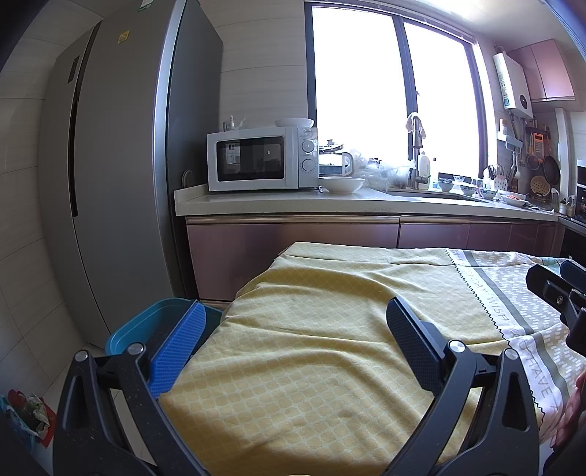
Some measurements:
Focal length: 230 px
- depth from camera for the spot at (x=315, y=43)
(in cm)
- 107.5cm
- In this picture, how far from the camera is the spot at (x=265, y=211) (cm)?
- 69.1cm
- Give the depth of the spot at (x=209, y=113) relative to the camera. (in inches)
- 37.7in
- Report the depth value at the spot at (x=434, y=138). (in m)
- 1.259m
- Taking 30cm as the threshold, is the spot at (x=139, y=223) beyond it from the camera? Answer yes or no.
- yes
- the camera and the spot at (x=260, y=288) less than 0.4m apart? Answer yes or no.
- yes
